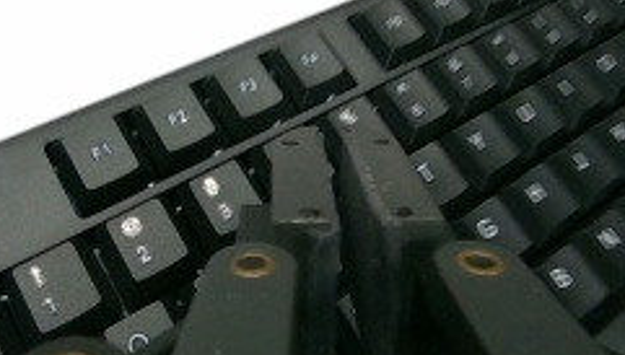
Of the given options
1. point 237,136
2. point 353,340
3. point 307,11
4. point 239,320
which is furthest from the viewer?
point 307,11

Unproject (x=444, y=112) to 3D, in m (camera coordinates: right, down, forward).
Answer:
(0.034, -0.017, 0.147)

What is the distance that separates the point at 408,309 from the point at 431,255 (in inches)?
0.42

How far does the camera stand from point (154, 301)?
0.380ft

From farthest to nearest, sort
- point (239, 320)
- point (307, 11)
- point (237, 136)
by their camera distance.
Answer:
point (307, 11) > point (237, 136) > point (239, 320)

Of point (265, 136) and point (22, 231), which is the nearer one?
point (22, 231)

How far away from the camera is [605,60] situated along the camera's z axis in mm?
171

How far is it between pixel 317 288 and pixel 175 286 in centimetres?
4.8

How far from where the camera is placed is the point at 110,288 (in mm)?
112

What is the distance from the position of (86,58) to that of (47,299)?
2.93 inches

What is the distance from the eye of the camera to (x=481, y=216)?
0.14 m

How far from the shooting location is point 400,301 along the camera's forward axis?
0.265ft

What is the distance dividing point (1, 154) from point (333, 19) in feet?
0.29

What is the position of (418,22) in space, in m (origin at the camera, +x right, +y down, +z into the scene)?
(0.031, -0.045, 0.163)

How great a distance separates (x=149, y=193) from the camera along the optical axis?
4.80 inches

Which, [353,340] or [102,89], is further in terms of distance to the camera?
[102,89]

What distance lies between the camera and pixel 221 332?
0.06 metres

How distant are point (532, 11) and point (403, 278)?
12.9cm

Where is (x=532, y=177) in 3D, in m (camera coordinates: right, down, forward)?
(0.056, 0.000, 0.147)

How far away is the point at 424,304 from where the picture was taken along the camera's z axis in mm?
77

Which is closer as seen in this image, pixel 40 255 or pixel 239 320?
pixel 239 320

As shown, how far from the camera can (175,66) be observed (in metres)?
0.16

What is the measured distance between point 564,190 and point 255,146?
0.08 meters
